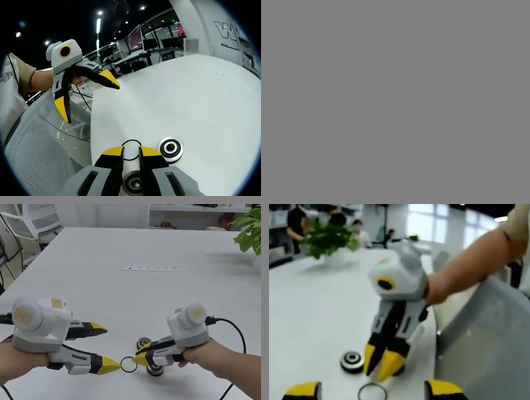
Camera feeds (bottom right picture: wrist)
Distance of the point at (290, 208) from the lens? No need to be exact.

59in

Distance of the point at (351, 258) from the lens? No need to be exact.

43in

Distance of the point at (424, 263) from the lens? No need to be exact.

46in

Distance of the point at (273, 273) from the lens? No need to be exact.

28in

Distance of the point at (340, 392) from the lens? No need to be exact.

7in

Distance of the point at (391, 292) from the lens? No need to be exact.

9in

